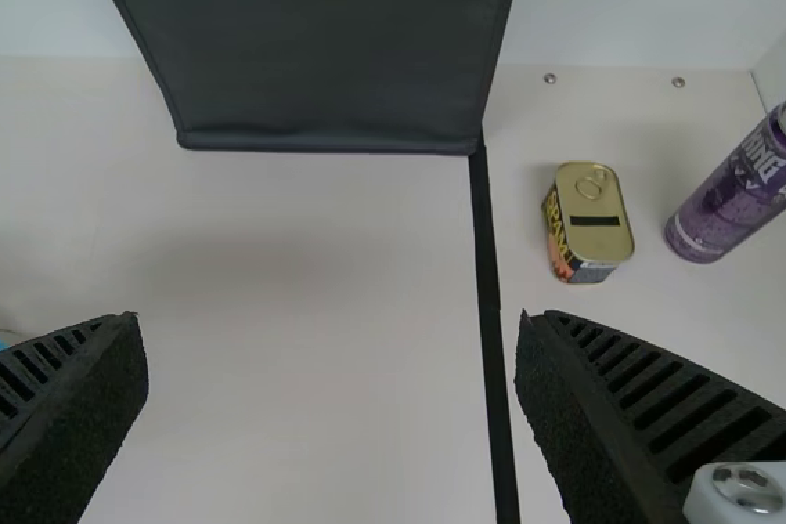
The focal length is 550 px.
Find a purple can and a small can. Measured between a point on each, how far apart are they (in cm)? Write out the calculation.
Purple can: pixel (764, 176), depth ≈ 39.2 cm
Small can: pixel (586, 217), depth ≈ 46.1 cm
Difference in the image plane ≈ 10.6 cm
Depth difference = 46.1 − 39.2 = 6.9 cm
Straight-line distance = √(difference in the image plane² + depth difference²) = √(10.6² + 6.9²) = 12.6 cm
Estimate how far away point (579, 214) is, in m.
0.463
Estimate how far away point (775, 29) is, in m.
0.557
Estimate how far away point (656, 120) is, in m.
0.564
